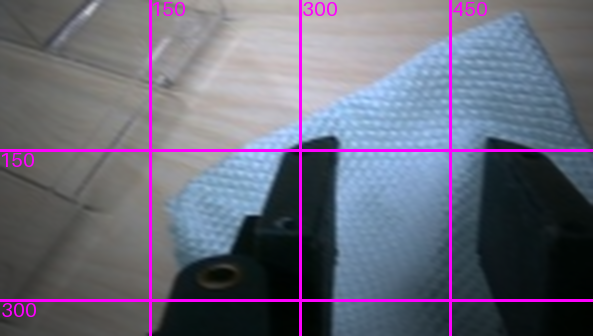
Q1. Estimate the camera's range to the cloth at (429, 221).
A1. 152 mm.

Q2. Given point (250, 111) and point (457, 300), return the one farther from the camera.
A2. Point (250, 111).

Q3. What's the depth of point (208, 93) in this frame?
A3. 229 mm.

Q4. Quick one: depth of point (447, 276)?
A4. 133 mm.

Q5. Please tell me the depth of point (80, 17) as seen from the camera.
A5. 283 mm.

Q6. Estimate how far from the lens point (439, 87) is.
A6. 166 mm.

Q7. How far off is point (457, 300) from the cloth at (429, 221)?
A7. 31 mm.

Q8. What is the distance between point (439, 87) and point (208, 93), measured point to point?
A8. 100 mm.

